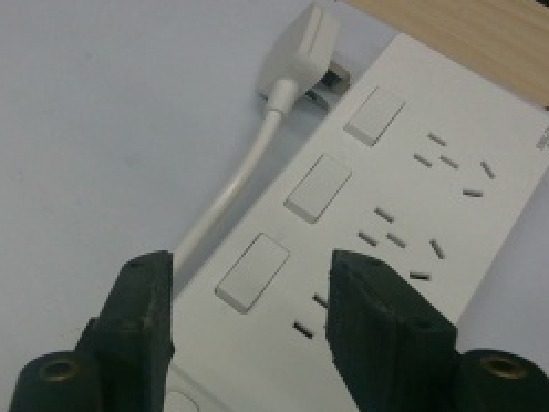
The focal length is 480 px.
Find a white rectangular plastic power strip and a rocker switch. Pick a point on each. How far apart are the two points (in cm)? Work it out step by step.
White rectangular plastic power strip: at (401, 215), depth ≈ 18.2 cm
Rocker switch: at (251, 273), depth ≈ 17.2 cm
Gap across the image ≈ 6.2 cm
Depth gap = 18.2 - 17.2 = 1.0 cm
Total distance = √(gap across the image² + depth gap²) = √(6.2² + 1.0²) = 6.3 cm
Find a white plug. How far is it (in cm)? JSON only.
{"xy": [308, 45], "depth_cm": 19.7}
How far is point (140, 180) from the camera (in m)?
0.21
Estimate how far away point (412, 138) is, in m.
0.19
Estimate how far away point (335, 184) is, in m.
0.18
